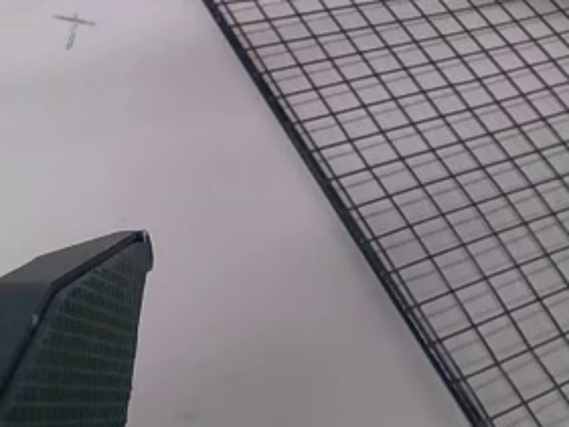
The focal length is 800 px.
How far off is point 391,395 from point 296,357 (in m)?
0.03

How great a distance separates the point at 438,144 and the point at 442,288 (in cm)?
5.8

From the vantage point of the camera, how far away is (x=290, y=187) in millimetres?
252

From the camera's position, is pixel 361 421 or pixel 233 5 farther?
pixel 233 5

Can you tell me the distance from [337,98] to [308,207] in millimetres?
51

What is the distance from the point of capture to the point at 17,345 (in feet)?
0.23

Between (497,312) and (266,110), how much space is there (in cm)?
10.1

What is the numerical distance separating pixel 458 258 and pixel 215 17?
0.413ft

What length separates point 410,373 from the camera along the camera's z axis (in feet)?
0.72

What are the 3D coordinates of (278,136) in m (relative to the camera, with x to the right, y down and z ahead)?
(-0.001, -0.025, 0.264)

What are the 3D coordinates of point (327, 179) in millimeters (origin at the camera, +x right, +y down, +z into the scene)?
(14, -11, 254)

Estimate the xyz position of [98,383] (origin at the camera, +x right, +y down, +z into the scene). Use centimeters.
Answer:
(-1.9, 1.7, 8.4)

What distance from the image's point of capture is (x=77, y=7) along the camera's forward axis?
0.942 feet

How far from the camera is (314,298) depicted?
22.9cm

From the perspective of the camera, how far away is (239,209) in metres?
0.24

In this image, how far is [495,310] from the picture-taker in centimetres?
23.5

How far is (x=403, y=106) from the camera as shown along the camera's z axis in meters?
0.28

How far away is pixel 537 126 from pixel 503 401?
112 mm

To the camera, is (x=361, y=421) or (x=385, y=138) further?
(x=385, y=138)

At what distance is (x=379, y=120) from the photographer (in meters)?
0.28
